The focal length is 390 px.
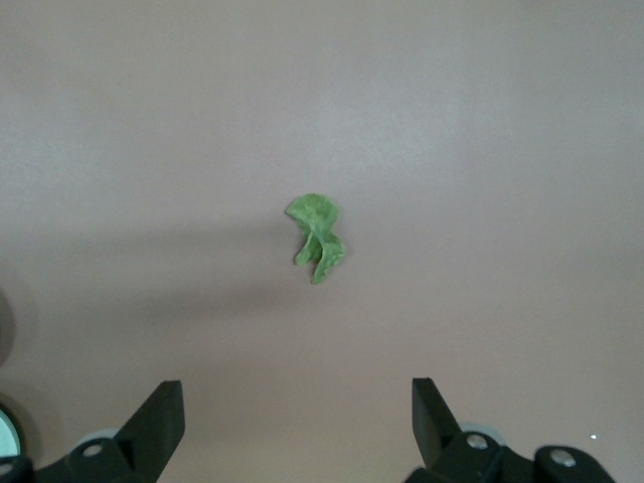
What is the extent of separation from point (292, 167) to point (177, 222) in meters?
0.185

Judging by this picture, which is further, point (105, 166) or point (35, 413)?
point (35, 413)

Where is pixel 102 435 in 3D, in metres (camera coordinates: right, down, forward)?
(-0.355, 0.307, 0.616)

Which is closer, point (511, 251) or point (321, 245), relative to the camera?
point (321, 245)

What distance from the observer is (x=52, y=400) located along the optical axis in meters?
0.604

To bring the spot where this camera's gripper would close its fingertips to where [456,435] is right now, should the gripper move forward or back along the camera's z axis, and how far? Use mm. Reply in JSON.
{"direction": "back", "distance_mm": 52}

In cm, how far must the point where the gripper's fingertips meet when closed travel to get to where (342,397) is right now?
49.0

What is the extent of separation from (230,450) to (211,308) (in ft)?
0.791

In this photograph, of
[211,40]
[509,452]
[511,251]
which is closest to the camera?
[509,452]

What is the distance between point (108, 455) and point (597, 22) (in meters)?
0.710

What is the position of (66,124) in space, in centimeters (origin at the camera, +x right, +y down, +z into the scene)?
(-36.1, -16.7, 54.0)

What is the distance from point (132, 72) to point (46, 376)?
0.477 m

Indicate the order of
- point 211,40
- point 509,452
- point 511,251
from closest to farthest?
1. point 509,452
2. point 211,40
3. point 511,251

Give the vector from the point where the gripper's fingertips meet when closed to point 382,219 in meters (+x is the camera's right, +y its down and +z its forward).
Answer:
(0.096, -0.094, 0.408)

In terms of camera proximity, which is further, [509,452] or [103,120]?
[103,120]

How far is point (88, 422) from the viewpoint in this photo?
2.004ft

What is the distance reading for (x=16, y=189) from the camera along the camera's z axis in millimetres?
553

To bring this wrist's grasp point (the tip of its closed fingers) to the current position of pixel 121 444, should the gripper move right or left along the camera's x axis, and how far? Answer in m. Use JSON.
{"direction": "left", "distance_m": 0.049}

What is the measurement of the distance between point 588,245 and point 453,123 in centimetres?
27.9

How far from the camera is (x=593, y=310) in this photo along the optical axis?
602 millimetres

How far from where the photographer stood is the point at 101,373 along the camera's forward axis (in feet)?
1.965

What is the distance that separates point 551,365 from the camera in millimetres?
615

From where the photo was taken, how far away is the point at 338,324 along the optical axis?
0.596m

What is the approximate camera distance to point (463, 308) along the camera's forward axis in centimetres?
59.6

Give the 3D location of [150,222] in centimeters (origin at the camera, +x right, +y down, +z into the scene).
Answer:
(-25.3, -2.9, 56.5)

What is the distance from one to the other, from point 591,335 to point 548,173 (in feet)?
0.879

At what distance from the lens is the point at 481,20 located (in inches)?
20.86
